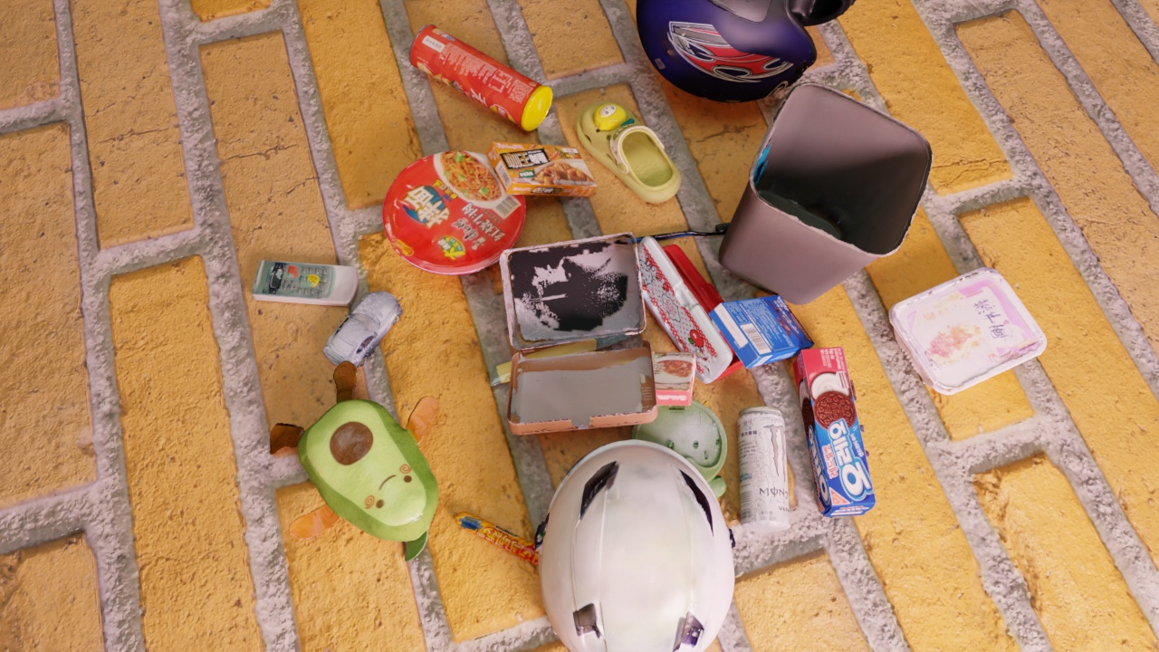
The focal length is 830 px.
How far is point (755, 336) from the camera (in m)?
1.05
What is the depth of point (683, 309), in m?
1.03
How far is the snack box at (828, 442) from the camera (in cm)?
104.2
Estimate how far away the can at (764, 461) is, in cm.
101.8
